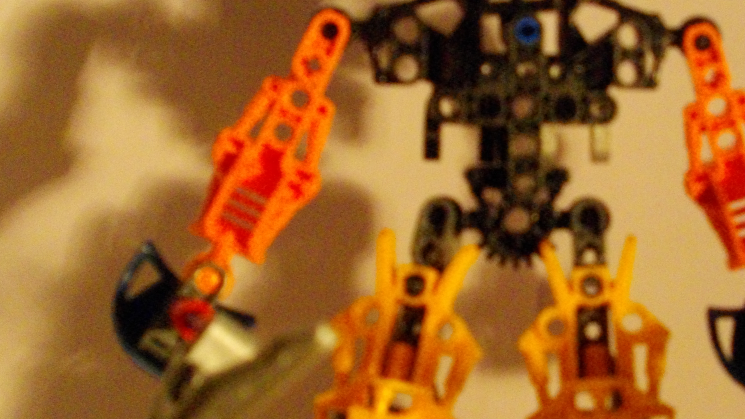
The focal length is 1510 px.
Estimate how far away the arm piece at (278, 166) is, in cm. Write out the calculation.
Edge pixels: (337, 10), (202, 291)
Real size ≈ 6.6 cm
Size in pixels = √((337 − 202)² + (291 − 10)²) = 312 px
Distance from the camera = focal length × real size ÷ size in pixels = 1510 × 6.6 ÷ 312 = 31.9 cm
